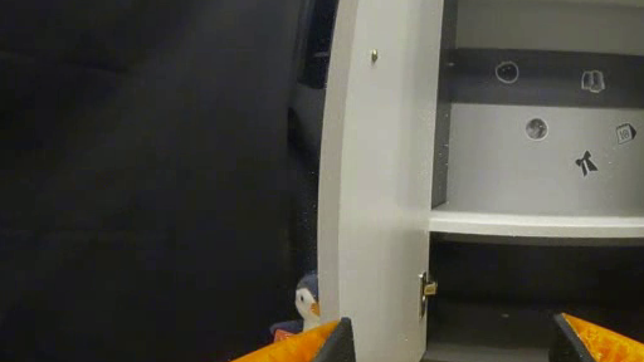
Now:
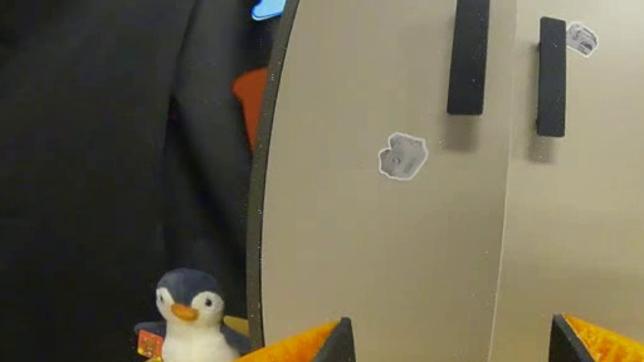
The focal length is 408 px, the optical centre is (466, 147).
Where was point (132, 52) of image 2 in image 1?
[235, 70]
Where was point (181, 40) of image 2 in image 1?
[284, 53]
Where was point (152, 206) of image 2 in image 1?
[273, 214]
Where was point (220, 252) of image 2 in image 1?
hidden
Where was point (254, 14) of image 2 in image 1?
hidden
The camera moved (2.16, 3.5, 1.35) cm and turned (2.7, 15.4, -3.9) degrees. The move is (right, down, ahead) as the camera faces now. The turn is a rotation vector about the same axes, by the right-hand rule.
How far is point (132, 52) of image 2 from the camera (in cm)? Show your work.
Same point in image 1: (235, 70)
Lens distortion: too large to triangulate
Depth: about 74.5 cm
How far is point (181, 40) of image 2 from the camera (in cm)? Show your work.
Same point in image 1: (284, 53)
Lens distortion: too large to triangulate
Depth: about 97.2 cm
